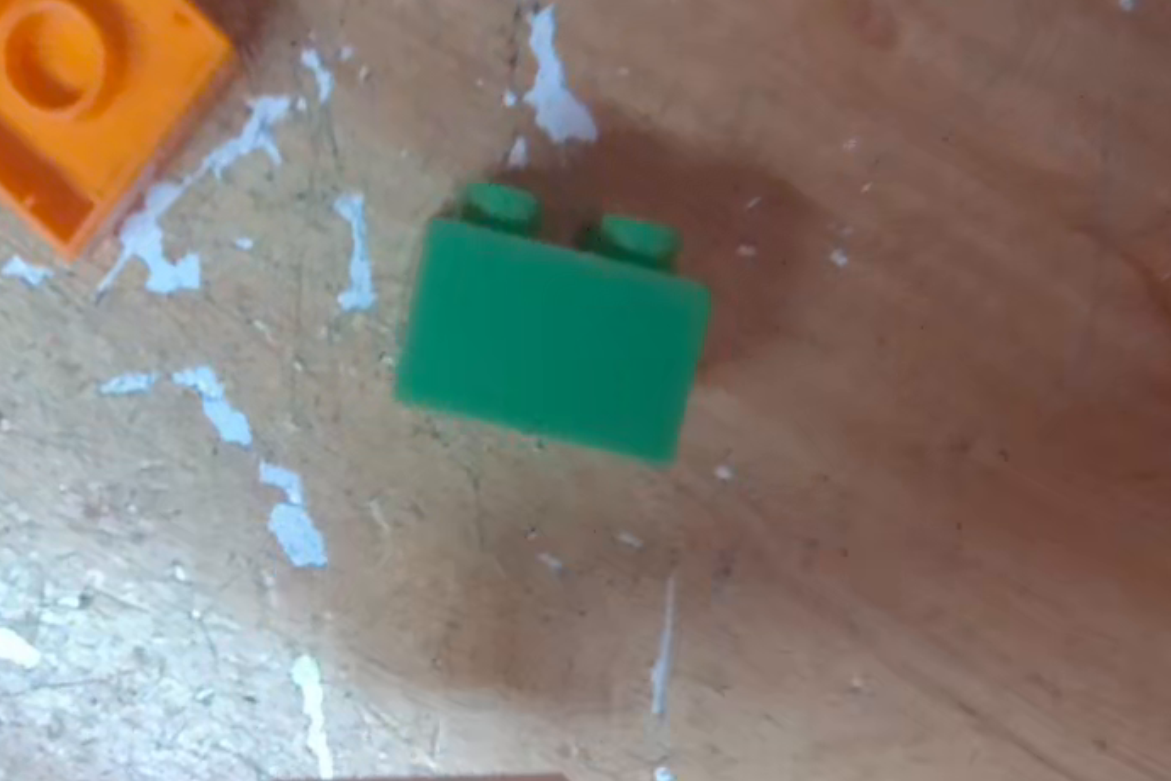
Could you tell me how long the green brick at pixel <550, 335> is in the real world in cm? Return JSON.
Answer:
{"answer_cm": 3.2}
